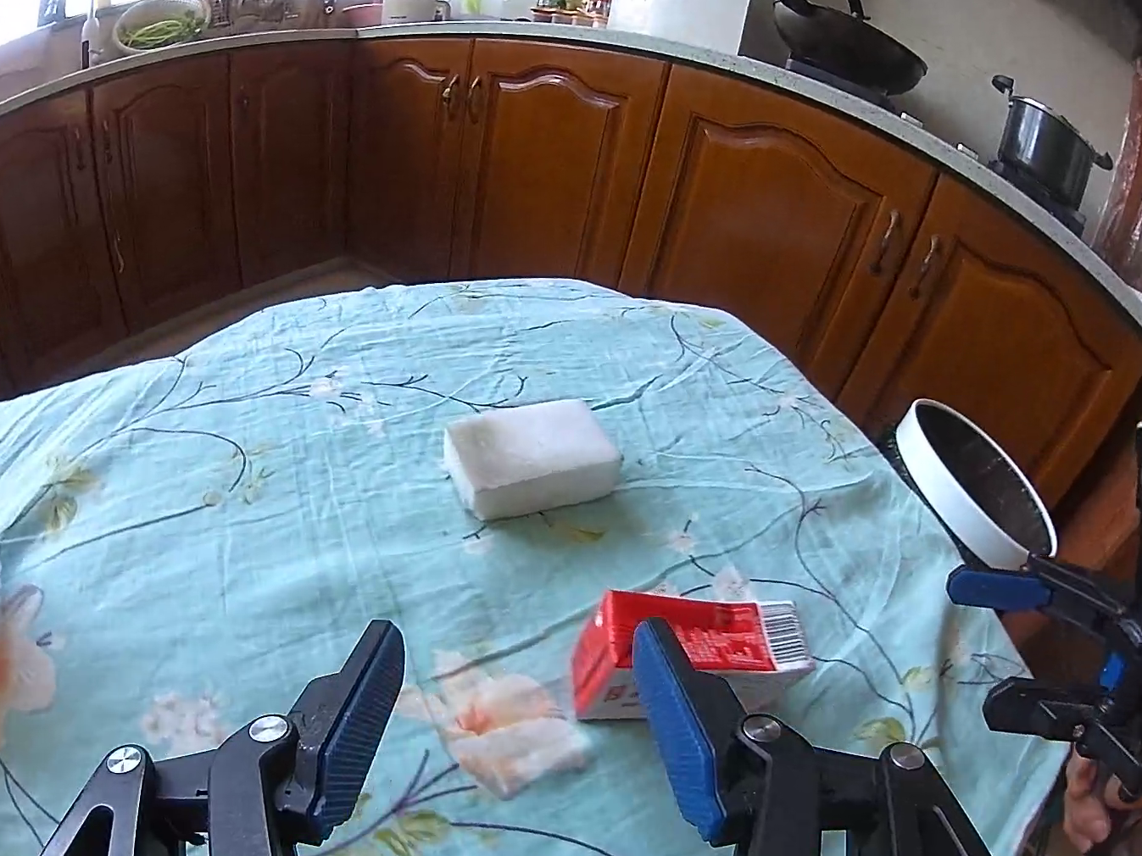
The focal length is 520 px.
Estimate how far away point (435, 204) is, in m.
1.120
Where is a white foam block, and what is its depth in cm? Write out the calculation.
Position in the image: (517, 461)
Edge pixels: (521, 407), (543, 510)
Size in pixels = √((543 − 521)² + (510 − 407)²) = 105 px
Physical size ≈ 5.4 cm
Distance from the camera = focal length × physical size / size in pixels = 520 × 5.4 / 105 = 26.7 cm
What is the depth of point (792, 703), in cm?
20.0
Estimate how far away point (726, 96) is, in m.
0.589
